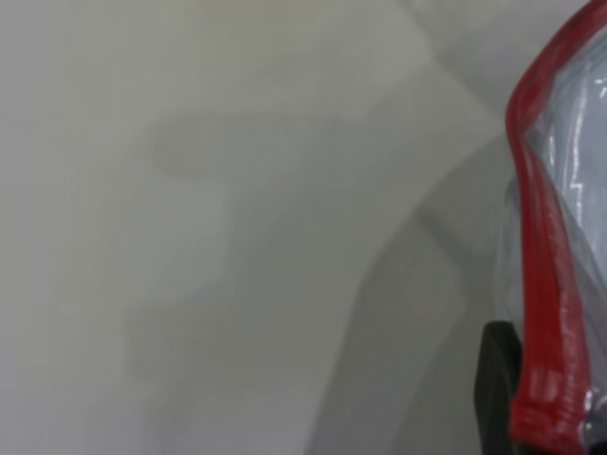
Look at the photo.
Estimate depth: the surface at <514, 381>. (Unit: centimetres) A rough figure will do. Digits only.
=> 10
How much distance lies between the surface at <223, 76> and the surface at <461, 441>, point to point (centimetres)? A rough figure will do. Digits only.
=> 20
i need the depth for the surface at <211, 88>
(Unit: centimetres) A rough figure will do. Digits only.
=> 29
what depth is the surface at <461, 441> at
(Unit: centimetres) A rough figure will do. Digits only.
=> 22
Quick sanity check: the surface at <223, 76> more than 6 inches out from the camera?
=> Yep
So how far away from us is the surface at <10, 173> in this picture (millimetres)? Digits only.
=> 257
